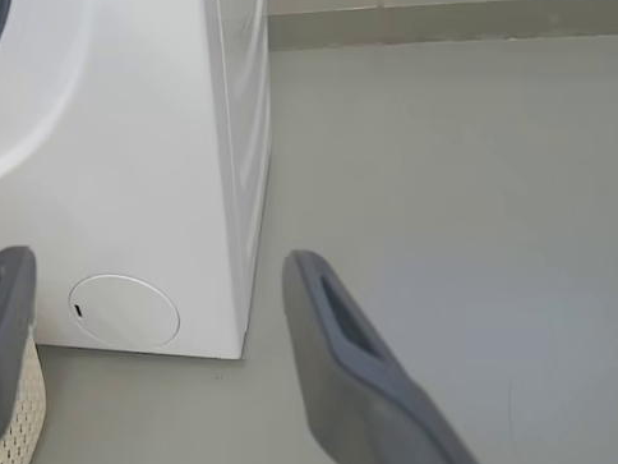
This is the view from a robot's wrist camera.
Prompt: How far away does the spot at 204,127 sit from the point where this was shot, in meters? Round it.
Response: 0.44 meters

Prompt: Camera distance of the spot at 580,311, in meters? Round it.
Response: 0.70 meters

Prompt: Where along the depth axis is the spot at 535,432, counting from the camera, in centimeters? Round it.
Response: 60 centimeters

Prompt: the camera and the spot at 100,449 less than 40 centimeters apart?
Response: No

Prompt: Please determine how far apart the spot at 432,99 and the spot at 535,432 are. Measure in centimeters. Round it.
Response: 57 centimeters

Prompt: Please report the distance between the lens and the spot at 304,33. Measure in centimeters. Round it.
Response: 116 centimeters

